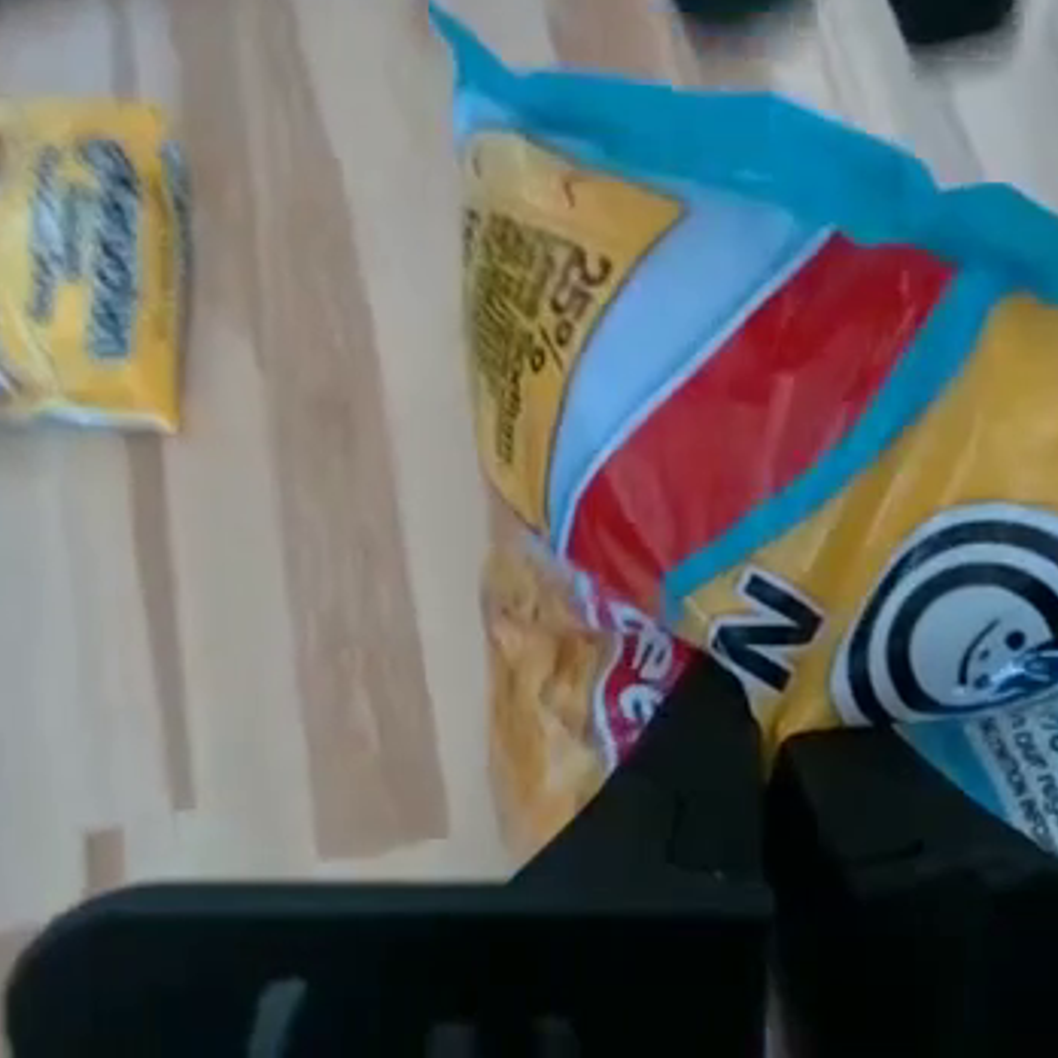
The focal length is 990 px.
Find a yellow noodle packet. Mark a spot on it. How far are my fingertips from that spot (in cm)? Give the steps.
Where the fingertips would meet: pixel (734, 688), depth ≈ 10.9 cm
Yellow noodle packet: pixel (25, 323), depth ≈ 34.7 cm
Forward = object depth - fingertip depth = 34.7 - 10.9 = 23.8 cm
Right of the fingertips ≈ -22.9 cm
Down from the fingertips ≈ -8.9 cm
Distance = √(forward² + right² + down²) = √(23.8² + (-22.9)² + (-8.9)²) = 34.2 cm
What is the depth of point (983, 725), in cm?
8.7
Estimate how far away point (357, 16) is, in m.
0.396
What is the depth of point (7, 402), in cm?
35.5
